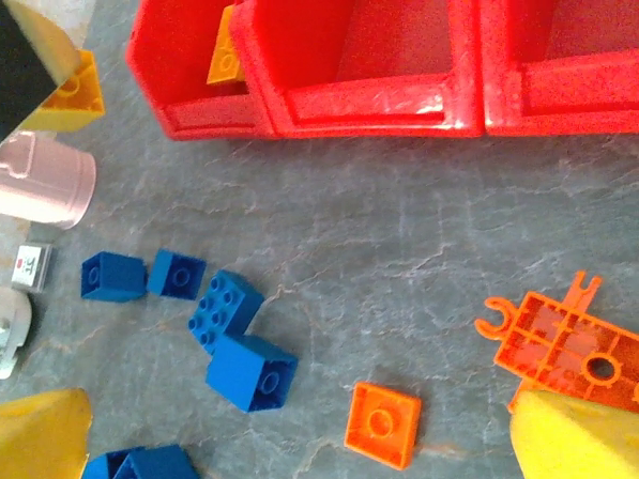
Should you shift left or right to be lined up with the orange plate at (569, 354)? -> Right
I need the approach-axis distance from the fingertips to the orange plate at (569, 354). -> 5.8 cm
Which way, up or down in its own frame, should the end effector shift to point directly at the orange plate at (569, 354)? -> Down
